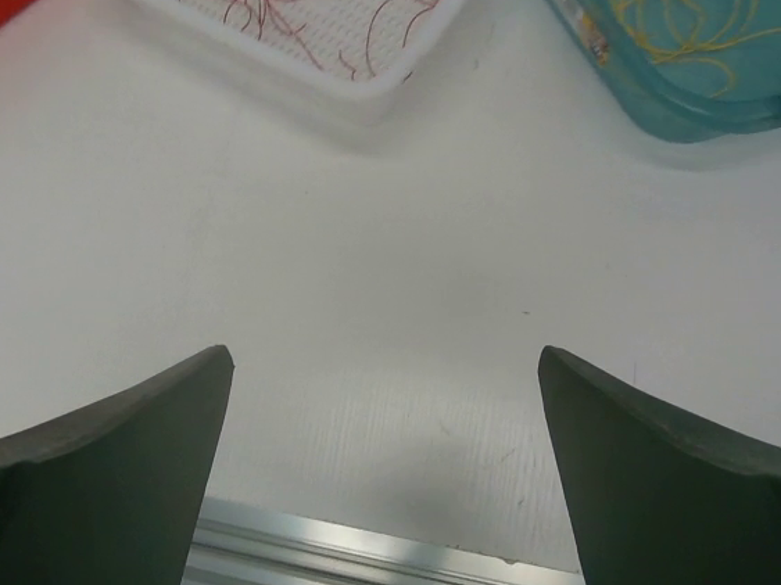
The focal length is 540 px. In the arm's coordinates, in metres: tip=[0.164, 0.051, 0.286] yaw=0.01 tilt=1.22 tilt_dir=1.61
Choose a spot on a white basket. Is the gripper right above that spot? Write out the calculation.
White basket: pixel (357, 50)
Where the gripper would land: (413, 438)
Gap right in the picture ≈ -0.045 m
Gap up in the picture ≈ 0.352 m
Picture right, in the arm's axes = (cos(yaw), sin(yaw)) = (cos(0.01), sin(0.01)) = (1.000, 0.010)
Picture up, in the arm's axes = (-sin(yaw), cos(yaw)) = (-0.010, 1.000)
Move = gap right × picture right + gap up × picture up = -0.045 × (1.000, 0.010) + 0.352 × (-0.010, 1.000) = (-0.049, 0.352) m
Goal = tip + move = (0.164, 0.051) + (-0.049, 0.352) = (0.115, 0.403) m
Distance to move = √((-0.049)² + 0.352²) = 0.355 m
Lined up (within 0.02 m)? 0.355 ≥ 0.02, so no
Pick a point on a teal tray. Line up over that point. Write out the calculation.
Teal tray: pixel (674, 101)
Where the gripper would land: (413, 438)
Gap right in the picture ≈ 0.197 m
Gap up in the picture ≈ 0.229 m
Picture right, in the arm's axes = (cos(yaw), sin(yaw)) = (cos(0.01), sin(0.01)) = (1.000, 0.010)
Picture up, in the arm's axes = (-sin(yaw), cos(yaw)) = (-0.010, 1.000)
Move = gap right × picture right + gap up × picture up = 0.197 × (1.000, 0.010) + 0.229 × (-0.010, 1.000) = (0.195, 0.231) m
Goal = tip + move = (0.164, 0.051) + (0.195, 0.231) = (0.359, 0.282) m
Distance to move = √(0.195² + 0.231²) = 0.302 m
Lined up before the move (within 0.02 m)? 0.302 ≥ 0.02, so no
